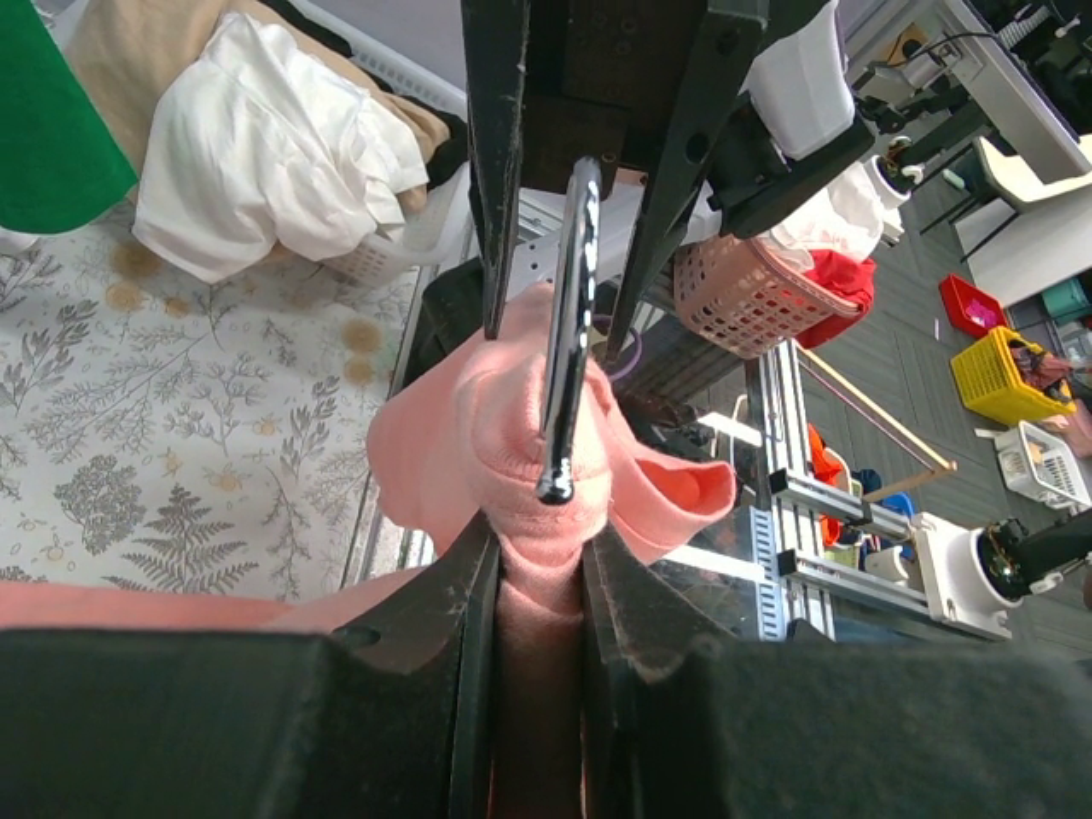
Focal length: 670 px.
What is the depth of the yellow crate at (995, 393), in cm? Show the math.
True span ~ 45.8 cm
Opposite edges: (981, 340), (1029, 421)
Span in the image = sqrt((1029 - 981)**2 + (421 - 340)**2) = 94 px
Distance from the camera = focal length * true span / span in the image = 670 * 45.8 / 94 = 326.4 cm
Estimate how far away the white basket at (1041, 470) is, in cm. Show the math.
True span ~ 45.0 cm
Opposite edges: (1025, 422), (1053, 507)
Span in the image = sqrt((1053 - 1025)**2 + (507 - 422)**2) = 89 px
Distance from the camera = focal length * true span / span in the image = 670 * 45.0 / 89 = 338.8 cm
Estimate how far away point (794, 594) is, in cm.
80.9
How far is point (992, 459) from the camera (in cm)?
314.1
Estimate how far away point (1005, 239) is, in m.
3.896
